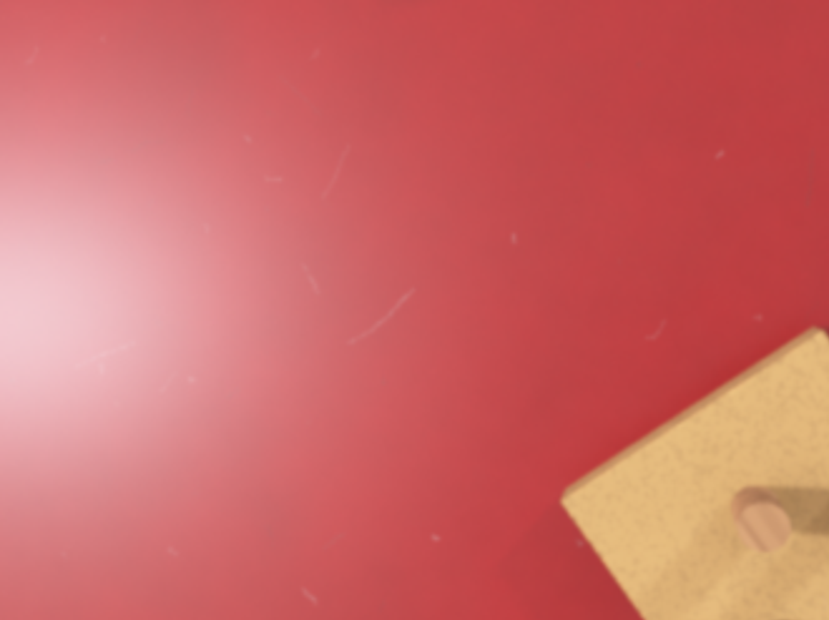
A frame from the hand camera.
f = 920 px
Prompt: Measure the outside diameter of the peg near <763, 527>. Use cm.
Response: 0.9

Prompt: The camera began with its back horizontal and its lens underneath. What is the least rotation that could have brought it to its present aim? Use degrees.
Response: 15

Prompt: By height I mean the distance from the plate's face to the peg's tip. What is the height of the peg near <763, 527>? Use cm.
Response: 1.5

